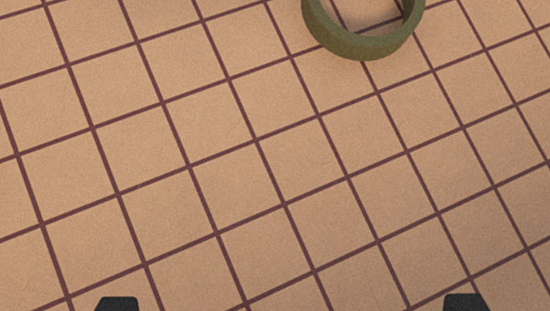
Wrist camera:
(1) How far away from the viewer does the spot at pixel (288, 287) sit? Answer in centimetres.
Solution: I'd say 32.2 centimetres.
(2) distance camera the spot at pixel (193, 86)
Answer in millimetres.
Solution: Estimated at 352 millimetres.
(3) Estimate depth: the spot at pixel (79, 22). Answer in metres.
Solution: I'd estimate 0.355 metres.
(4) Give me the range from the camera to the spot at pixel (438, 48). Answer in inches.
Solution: I'd say 15.0 inches.
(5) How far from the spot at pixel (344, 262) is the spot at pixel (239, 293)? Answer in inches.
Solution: 3.0 inches
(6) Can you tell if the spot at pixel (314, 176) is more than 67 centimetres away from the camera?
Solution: nope
